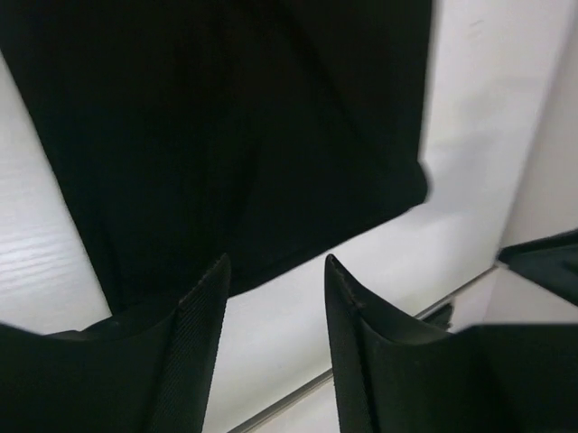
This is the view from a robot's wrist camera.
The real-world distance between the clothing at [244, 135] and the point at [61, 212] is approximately 0.122 meters.
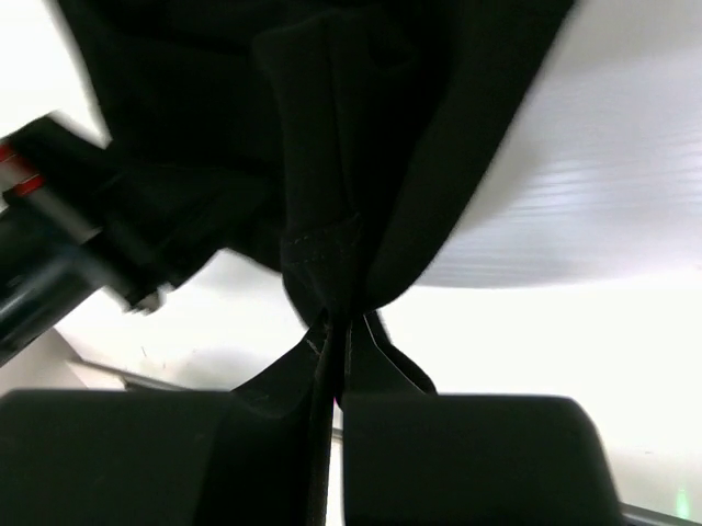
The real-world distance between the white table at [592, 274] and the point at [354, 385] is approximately 0.165 meters.
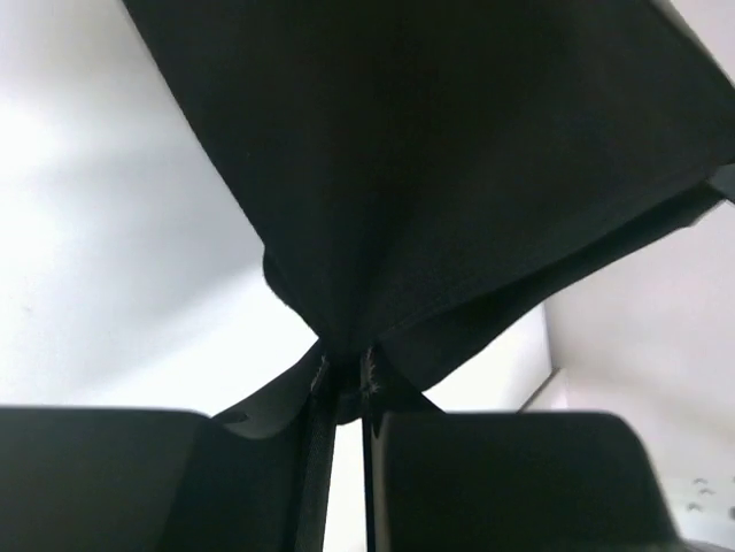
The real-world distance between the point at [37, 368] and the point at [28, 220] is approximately 0.098 meters.
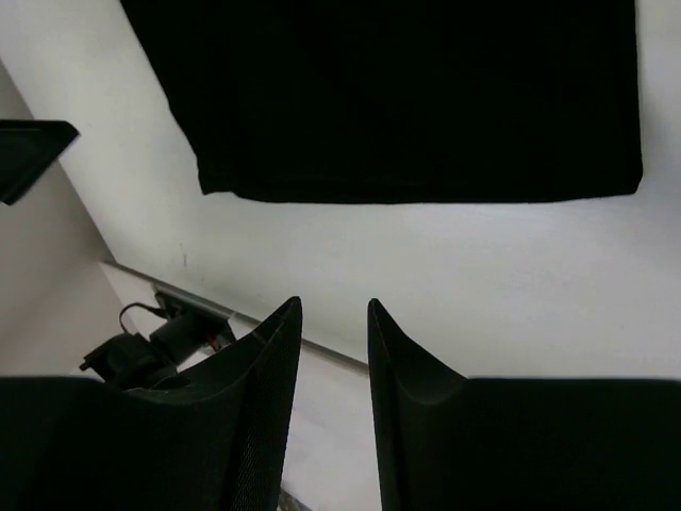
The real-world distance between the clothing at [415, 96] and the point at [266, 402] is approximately 0.184 meters.
